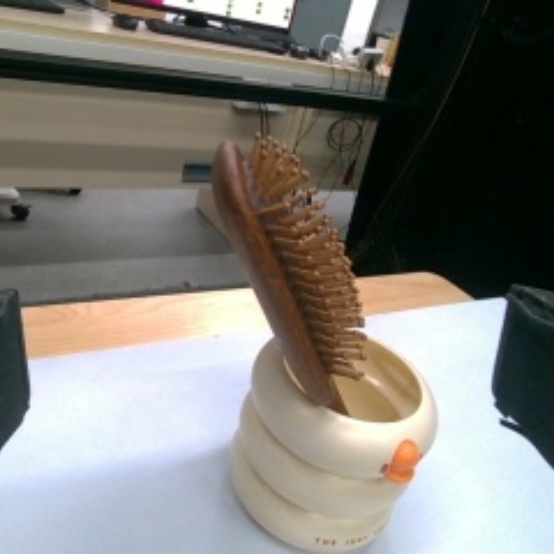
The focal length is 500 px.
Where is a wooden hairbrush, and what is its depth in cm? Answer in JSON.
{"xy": [285, 236], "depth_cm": 19.5}
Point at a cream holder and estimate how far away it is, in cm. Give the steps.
Position in the image: (324, 462)
Edge pixels: (241, 416), (414, 467)
Span in the image = sqrt((414 - 241)**2 + (467 - 416)**2) = 180 px
Physical span ~ 9.3 cm
Distance = focal length * physical span / span in the image = 500 * 9.3 / 180 = 25.8 cm
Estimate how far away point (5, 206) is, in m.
1.860
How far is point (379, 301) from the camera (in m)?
0.579
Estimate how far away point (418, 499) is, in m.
0.330
